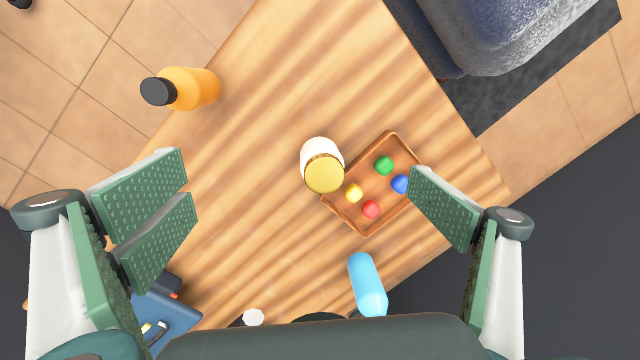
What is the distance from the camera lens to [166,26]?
0.976 m

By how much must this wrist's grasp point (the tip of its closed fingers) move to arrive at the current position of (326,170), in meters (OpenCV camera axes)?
(0.022, -0.016, 0.154)

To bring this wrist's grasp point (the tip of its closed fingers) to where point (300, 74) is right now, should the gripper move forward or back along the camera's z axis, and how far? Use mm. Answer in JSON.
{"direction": "forward", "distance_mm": 193}

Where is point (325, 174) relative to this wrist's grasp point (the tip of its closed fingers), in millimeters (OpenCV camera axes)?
(21, -11, 156)

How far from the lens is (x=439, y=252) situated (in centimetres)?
162.9

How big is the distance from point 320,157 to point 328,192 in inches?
2.21

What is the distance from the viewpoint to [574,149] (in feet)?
4.537

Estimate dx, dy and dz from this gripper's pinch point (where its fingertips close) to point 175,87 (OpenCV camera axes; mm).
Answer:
(-144, -103, 75)

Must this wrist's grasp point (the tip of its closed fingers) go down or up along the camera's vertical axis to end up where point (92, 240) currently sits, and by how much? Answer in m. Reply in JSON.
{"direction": "down", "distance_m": 0.016}

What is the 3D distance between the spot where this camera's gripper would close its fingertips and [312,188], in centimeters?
16.4

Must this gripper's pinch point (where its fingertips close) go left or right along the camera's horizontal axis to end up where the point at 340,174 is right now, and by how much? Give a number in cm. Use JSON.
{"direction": "right", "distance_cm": 4.2}

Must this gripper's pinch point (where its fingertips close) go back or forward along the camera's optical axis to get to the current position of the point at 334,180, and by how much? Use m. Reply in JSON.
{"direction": "forward", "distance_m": 0.161}

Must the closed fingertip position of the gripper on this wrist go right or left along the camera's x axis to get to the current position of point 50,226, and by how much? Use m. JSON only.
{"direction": "left", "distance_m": 0.086}

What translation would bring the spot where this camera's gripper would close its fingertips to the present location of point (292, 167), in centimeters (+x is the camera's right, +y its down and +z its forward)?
(-3.8, -2.6, 25.5)

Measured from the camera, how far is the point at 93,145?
3.756 feet

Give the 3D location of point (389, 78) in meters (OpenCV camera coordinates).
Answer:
(0.115, -0.168, 0.382)

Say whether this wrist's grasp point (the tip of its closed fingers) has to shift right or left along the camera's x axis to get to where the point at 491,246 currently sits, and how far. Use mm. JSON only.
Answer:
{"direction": "right", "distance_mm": 83}

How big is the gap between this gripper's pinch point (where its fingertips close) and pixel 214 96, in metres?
0.250

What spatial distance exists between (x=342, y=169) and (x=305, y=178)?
5.5 centimetres

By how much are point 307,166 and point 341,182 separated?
2.20 inches
